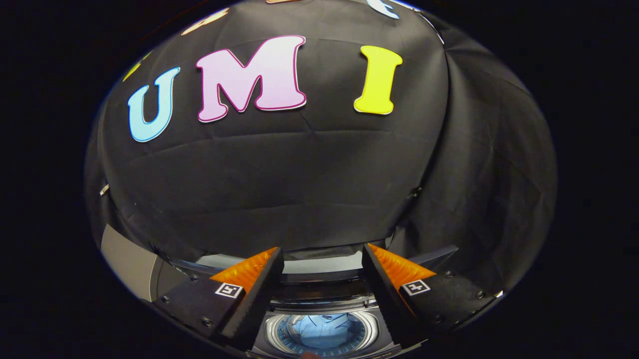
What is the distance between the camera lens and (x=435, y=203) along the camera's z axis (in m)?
0.627

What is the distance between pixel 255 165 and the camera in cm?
52.1

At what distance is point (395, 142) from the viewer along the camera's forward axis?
1.841 feet

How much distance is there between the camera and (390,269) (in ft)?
0.326

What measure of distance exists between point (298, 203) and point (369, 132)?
411 mm

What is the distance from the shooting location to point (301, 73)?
1.218 feet

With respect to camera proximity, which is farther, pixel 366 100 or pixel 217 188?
pixel 217 188

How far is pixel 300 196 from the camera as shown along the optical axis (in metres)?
0.629

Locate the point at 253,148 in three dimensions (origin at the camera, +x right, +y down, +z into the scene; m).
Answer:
(-0.226, -0.142, 0.486)

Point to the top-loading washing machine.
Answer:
[319, 304]

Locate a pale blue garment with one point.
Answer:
[319, 329]

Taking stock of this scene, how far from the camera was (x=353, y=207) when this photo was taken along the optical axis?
0.716m

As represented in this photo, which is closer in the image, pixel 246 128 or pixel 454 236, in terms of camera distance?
pixel 246 128

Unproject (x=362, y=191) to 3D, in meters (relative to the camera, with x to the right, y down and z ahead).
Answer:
(0.165, 0.023, 0.670)

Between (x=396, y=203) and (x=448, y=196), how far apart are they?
274 millimetres

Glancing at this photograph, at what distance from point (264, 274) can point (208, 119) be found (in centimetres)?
54.6

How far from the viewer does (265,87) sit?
1.242 ft

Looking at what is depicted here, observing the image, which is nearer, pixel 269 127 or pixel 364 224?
pixel 269 127

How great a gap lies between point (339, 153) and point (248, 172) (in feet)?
1.079
